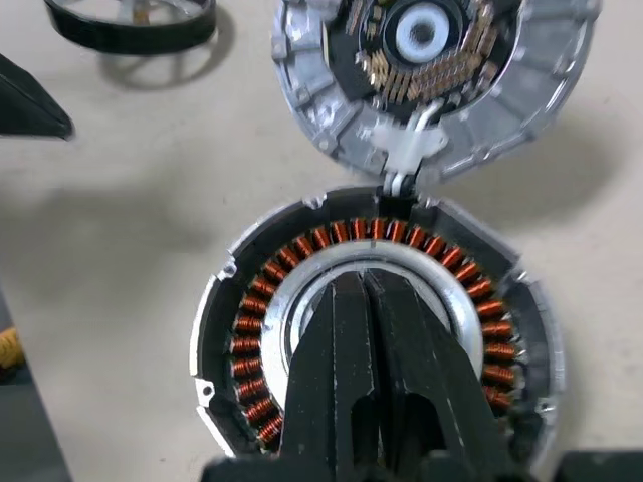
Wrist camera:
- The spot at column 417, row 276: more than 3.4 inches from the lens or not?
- Yep
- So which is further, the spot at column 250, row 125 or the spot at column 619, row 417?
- The spot at column 250, row 125
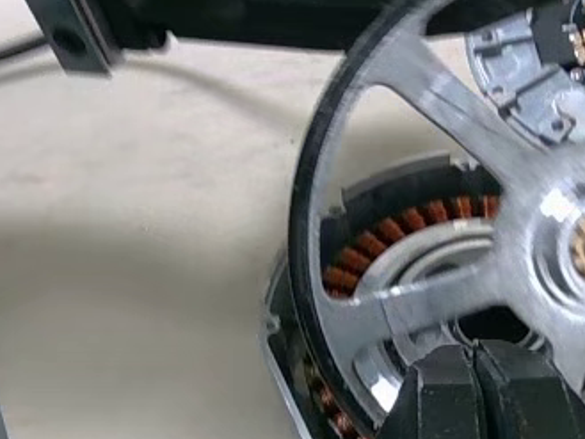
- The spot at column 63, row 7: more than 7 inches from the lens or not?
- Nope
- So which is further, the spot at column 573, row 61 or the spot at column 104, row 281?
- The spot at column 104, row 281
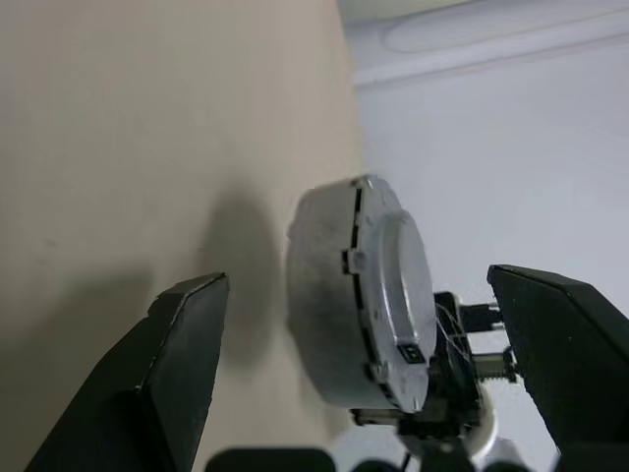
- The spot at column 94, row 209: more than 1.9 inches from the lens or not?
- Yep
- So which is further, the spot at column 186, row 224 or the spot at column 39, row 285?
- The spot at column 186, row 224
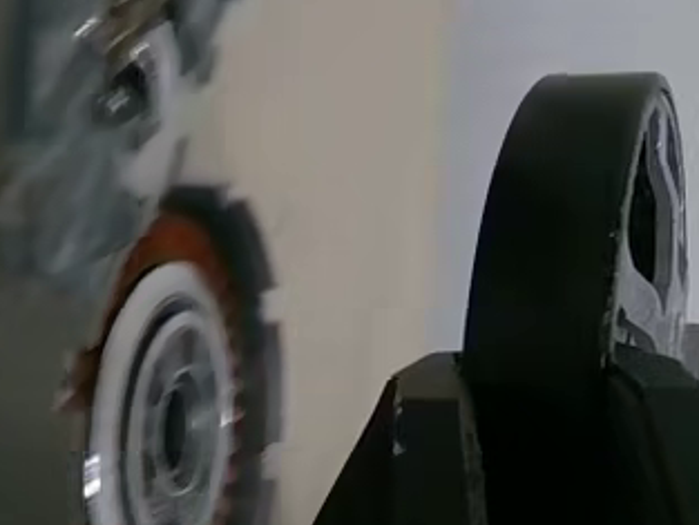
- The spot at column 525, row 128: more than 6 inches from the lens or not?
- Nope
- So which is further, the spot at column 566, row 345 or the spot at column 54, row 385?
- The spot at column 54, row 385
